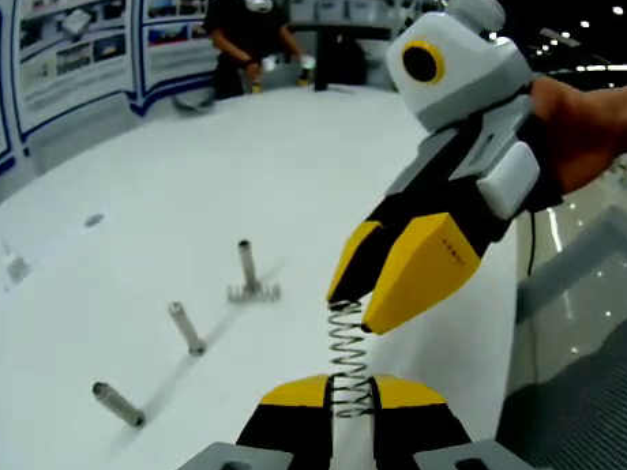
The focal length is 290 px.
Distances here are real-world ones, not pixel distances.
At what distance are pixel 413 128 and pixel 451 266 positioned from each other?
2.758 feet

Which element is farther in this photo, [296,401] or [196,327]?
[196,327]

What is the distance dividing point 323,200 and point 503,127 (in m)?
0.337

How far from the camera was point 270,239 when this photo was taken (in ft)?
1.167

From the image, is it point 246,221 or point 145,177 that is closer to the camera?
point 246,221

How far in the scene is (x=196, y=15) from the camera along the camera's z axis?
5.730ft

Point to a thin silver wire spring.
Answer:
[345, 346]

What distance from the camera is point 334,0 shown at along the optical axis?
1.931 m

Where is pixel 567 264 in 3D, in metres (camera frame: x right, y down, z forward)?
(0.274, 0.032, 0.224)

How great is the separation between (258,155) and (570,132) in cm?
54.9

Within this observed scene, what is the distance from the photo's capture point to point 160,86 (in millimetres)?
1851

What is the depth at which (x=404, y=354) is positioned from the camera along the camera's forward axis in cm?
22.6

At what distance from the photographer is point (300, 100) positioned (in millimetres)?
1143

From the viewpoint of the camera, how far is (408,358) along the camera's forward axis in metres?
0.222

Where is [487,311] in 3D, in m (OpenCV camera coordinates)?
(0.181, 0.081, 0.258)

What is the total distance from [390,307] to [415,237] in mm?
27

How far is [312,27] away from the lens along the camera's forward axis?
2141 millimetres

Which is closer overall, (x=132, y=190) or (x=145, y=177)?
(x=132, y=190)
